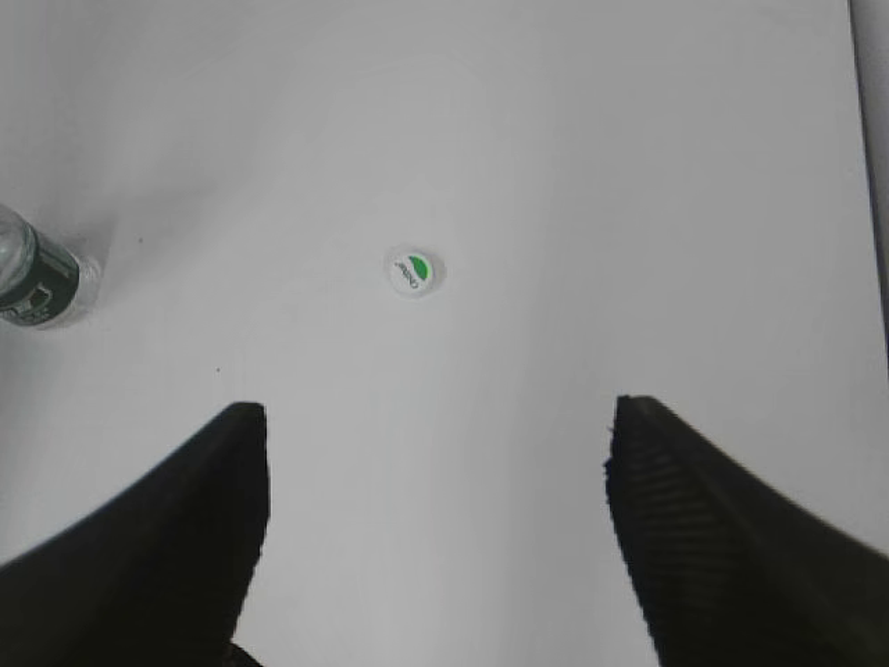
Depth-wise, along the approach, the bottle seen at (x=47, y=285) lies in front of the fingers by 30.1 centimetres.
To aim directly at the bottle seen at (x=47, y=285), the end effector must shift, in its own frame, down.
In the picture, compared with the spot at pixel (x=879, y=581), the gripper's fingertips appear higher.
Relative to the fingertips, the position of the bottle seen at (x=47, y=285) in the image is higher.
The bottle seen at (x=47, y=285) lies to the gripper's left.
